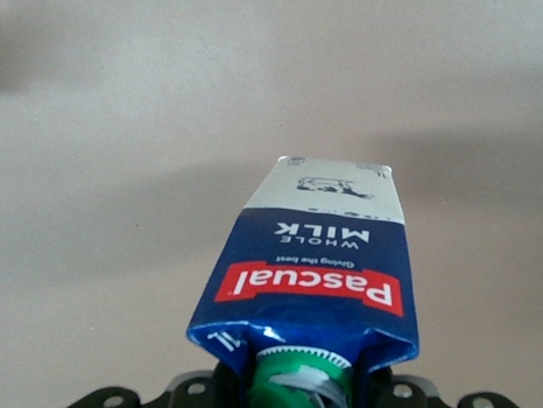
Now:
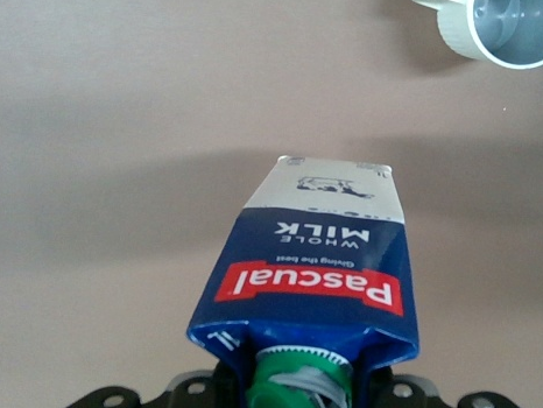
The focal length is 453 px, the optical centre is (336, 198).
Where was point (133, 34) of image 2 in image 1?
[404, 115]
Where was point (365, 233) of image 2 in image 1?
moved
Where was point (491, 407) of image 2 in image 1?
on the gripper
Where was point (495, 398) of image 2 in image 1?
on the gripper
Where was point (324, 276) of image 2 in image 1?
moved
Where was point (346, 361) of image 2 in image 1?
moved
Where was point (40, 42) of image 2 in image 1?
[329, 127]
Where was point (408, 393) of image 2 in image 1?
on the gripper
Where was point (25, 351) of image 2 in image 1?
hidden
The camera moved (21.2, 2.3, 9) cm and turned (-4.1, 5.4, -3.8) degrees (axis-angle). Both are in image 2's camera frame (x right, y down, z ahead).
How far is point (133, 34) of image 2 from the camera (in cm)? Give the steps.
Match in image 1: (404, 115)
Lens distortion: small
With the camera's turn undone = (404, 115) rotated by (4.1, -5.4, 3.8) degrees = (368, 85)
Parallax in x = 368 - 133 = 235 px
Pixels from centre = 368 - 336 = 32 px
Depth = (focal length × move right - pixels from centre × move ahead) / parallax = (453 × 21.2 - 32 × 9) / 235 = (9603.6 - 288) / 235 = 9315.6 / 235 = 39.6 cm
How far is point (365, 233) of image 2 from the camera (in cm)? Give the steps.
Match in image 1: it moved, so can't triangulate
Depth ≈ 15.5 cm
